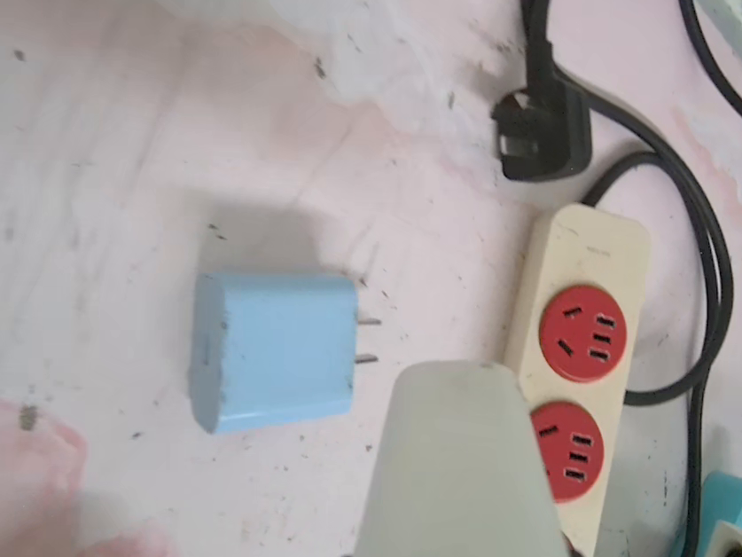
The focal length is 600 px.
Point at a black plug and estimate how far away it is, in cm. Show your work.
Position in the image: (542, 116)
Opposite edges: (529, 44), (552, 179)
Size in pixels = √((552 − 529)² + (179 − 44)²) = 137 px
Real size ≈ 5.3 cm
Distance from the camera = focal length × real size ÷ size in pixels = 600 × 5.3 ÷ 137 = 23.2 cm
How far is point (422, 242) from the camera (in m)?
0.23
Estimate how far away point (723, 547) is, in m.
0.26
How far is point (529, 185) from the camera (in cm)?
26.2
